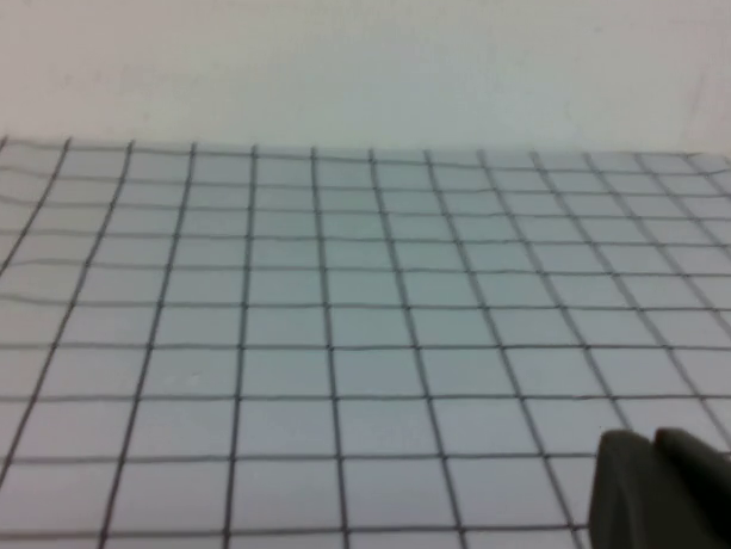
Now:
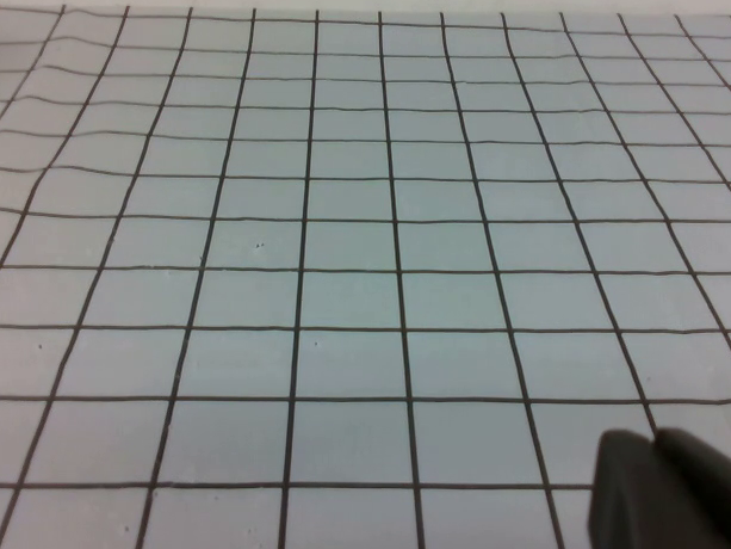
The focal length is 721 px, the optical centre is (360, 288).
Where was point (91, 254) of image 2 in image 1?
[23, 385]
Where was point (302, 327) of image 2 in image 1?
[238, 457]
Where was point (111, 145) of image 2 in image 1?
[48, 273]
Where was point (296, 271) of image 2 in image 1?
[232, 399]
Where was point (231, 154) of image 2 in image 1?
[170, 282]
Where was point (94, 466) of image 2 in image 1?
out of view
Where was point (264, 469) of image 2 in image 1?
out of view
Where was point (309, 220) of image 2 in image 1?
[245, 347]
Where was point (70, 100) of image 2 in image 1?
[9, 230]
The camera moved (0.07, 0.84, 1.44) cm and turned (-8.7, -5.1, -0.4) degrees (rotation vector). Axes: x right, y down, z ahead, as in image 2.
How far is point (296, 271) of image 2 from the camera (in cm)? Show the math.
Match in image 1: (232, 399)
Lens distortion: small
Without the rotation = (232, 399) rotated by (8.7, 5.1, 0.4) degrees = (298, 287)
Shift in y = 287 - 271 = 16 px
Pixels from centre = 287 - 288 = -1 px
Depth = (focal length * move down - pixels from centre * move ahead) / shift = (721 * 0.84 - (-1) * 1.44) / 16 = (605.64 - (-1.44)) / 16 = 607.08 / 16 = 37.9 cm
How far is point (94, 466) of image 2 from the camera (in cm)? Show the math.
Match in image 1: out of view, so can't triangulate
Estimated depth ~ 29.4 cm
